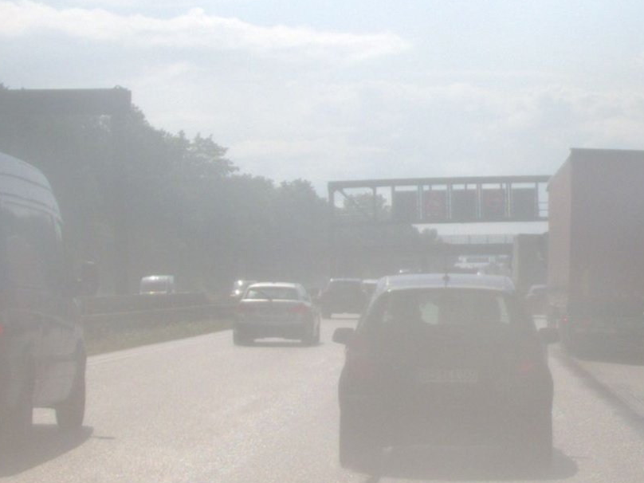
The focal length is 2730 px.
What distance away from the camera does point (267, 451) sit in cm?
2415

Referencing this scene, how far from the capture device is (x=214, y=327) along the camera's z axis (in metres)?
74.3

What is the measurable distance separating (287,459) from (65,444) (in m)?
2.86

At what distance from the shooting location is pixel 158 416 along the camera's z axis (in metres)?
29.9

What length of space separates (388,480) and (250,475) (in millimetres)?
1171

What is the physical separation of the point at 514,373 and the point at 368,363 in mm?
1159

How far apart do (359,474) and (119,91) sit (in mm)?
55112

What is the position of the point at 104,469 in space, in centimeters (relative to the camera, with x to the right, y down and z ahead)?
(-172, 180, 2175)

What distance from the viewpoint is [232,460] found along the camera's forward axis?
23047 millimetres

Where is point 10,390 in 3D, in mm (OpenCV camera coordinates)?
(-2555, 1215, 22637)

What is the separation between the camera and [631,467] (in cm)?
2224

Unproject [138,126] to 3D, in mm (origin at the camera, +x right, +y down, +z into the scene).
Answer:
(-5046, -3149, 75619)

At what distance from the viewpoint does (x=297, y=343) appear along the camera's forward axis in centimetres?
6299

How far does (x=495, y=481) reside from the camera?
68.8 feet

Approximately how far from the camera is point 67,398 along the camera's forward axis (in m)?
25.6

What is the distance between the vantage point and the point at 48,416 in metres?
23.9
